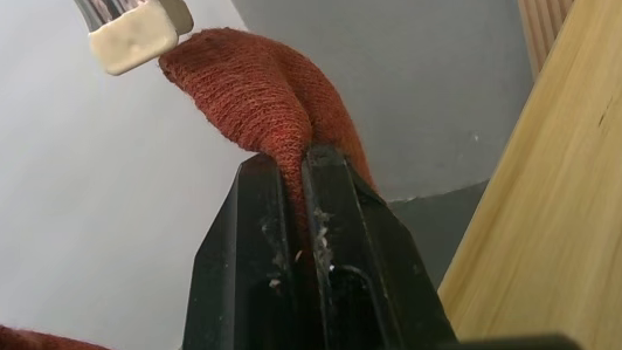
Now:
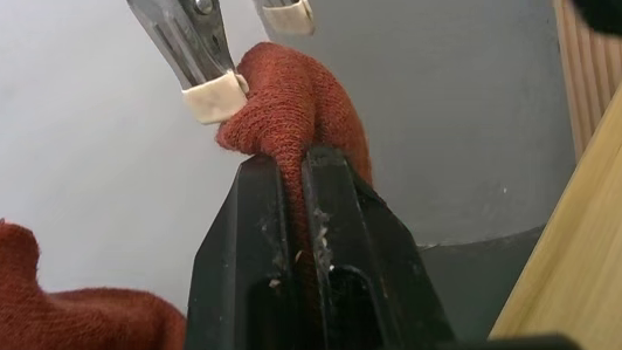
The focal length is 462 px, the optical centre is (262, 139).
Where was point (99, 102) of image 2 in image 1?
[65, 86]
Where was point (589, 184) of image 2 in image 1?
[545, 99]
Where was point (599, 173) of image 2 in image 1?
[554, 89]
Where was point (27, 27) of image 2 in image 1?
out of view
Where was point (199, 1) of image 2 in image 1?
moved
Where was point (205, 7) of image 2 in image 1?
moved
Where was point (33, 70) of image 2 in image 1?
out of view
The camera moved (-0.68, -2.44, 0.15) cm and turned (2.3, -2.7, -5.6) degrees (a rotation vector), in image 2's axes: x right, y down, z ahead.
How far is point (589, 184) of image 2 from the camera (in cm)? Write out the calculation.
Match in image 1: (545, 99)
Lens distortion: small
Corrected for the turn = (545, 99) rotated by (-2.3, 2.7, 5.6) degrees = (577, 146)
Shift in y = 146 - 184 = -38 px
Pixels from centre = 146 - 139 = 7 px
Depth = (focal length * move down - pixels from centre * move ahead) / shift = (462 * (-2.44) - 7 * 0.15) / (-38) = (-1127.28 - 1.05) / (-38) = -1128.33 / (-38) = 29.7 cm
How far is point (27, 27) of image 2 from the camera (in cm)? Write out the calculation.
Match in image 1: out of view, so can't triangulate
Depth ≈ 68.4 cm
